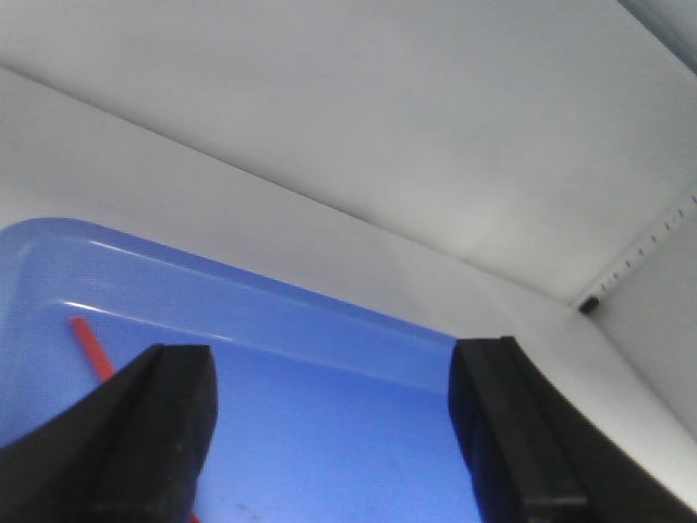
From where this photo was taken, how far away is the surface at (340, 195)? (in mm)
488 mm
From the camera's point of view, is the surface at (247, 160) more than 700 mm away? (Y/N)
N
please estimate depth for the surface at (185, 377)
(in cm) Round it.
9 cm
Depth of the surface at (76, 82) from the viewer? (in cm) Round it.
38 cm
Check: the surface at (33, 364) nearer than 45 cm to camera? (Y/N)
Y
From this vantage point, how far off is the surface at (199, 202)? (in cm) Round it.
37 cm
